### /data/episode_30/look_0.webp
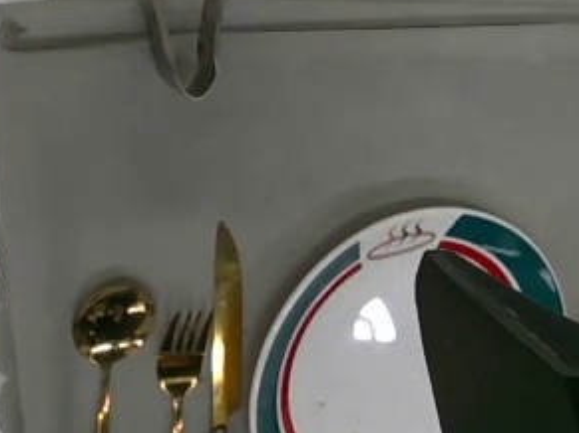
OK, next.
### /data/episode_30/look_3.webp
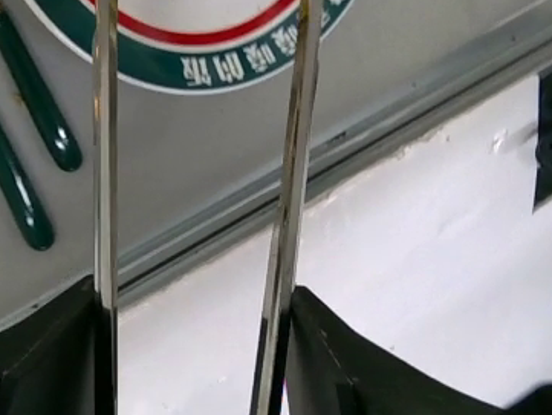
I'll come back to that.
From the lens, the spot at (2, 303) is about 30.0 centimeters away.
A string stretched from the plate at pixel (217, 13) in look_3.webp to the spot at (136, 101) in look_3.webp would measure 5.9 centimeters.
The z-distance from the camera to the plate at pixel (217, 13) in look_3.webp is 29.9 centimeters.
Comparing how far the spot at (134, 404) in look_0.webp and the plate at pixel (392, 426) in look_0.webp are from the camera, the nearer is the spot at (134, 404) in look_0.webp.
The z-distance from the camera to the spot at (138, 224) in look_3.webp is 32.6 centimeters.
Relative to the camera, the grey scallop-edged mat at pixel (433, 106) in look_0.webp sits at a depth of 41.7 centimeters.
